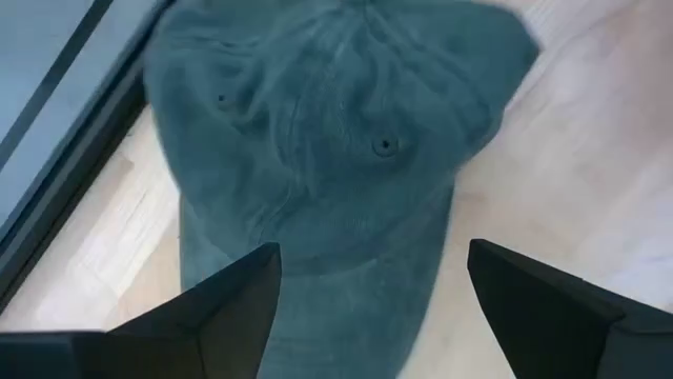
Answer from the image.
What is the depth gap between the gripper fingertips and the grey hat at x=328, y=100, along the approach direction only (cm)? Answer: 5.0 cm
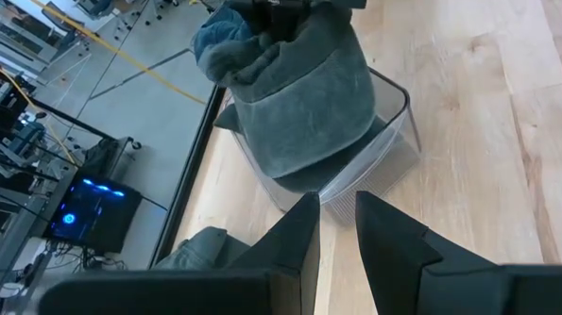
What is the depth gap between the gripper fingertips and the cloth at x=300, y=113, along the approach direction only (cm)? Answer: 15.6 cm
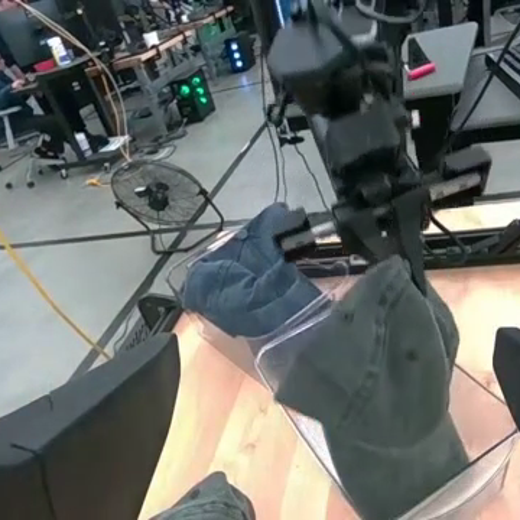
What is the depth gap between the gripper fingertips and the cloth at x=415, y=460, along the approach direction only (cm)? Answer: 18.8 cm
